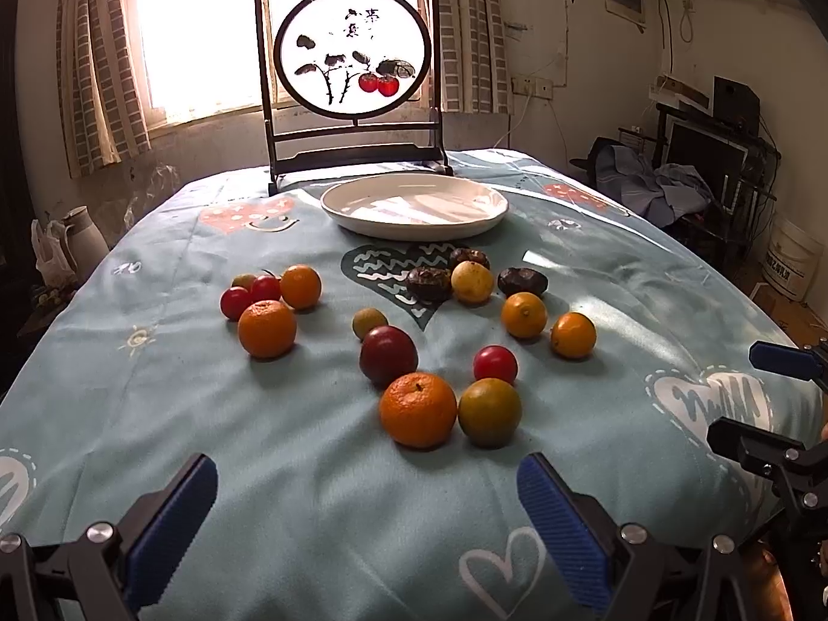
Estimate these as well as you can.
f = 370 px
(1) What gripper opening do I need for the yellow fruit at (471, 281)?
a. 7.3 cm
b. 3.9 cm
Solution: b
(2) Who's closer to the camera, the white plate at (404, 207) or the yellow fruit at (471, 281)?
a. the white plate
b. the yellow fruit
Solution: b
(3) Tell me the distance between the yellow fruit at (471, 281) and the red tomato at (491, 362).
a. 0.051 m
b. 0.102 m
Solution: b
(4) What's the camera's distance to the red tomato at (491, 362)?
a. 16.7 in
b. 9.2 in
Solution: b
